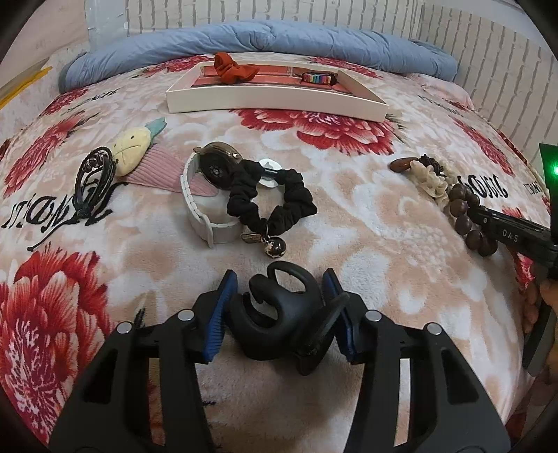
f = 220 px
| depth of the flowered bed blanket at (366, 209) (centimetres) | 16.9 |
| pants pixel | No pants in view. |
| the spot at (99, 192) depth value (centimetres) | 12.9 |
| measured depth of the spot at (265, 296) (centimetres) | 8.4 |
